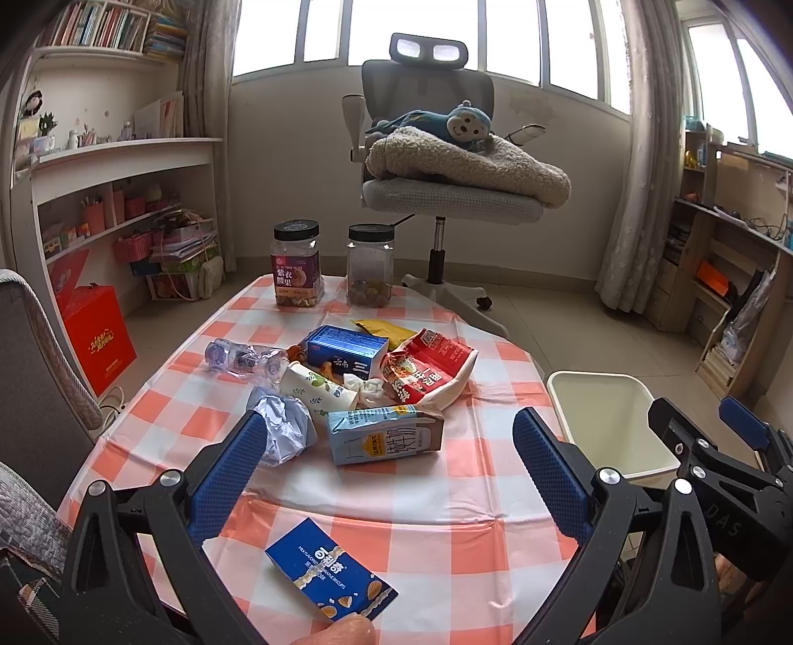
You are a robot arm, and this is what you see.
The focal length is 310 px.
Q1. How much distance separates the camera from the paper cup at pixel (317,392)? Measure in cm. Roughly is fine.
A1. 32

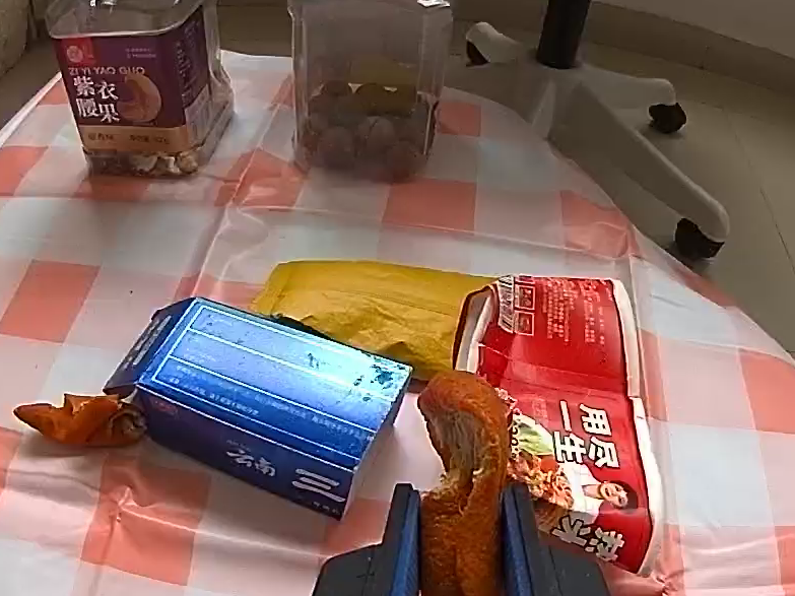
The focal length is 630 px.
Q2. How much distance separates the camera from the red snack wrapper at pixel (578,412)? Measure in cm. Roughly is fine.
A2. 27

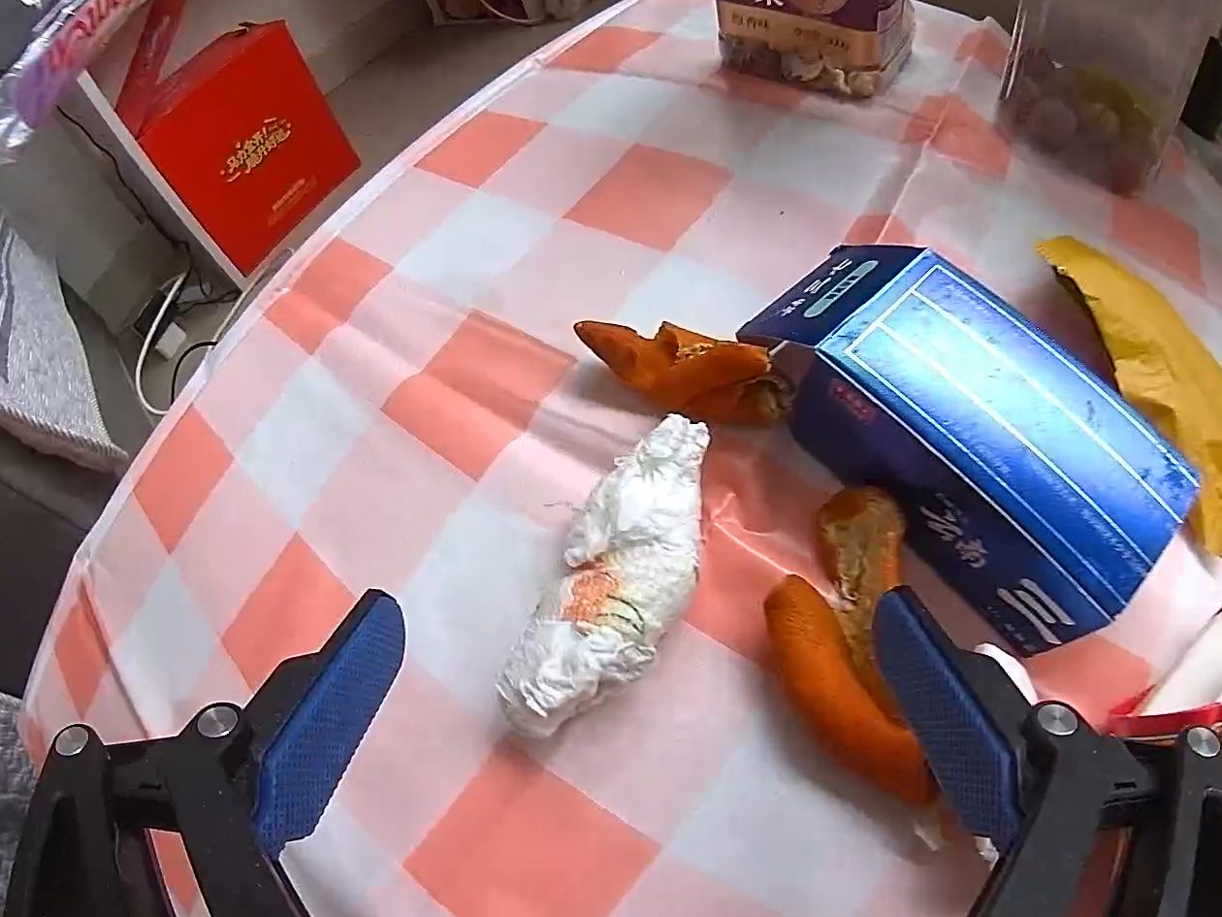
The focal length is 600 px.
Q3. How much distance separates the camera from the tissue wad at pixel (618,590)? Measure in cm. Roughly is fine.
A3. 14

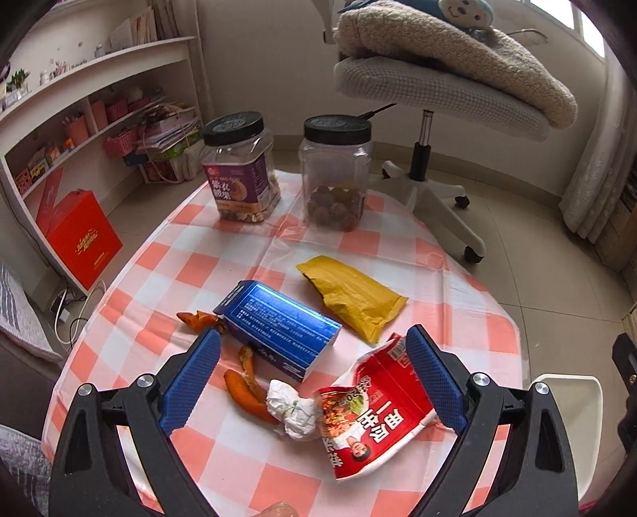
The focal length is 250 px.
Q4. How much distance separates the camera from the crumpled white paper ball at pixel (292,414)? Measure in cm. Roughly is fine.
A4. 18

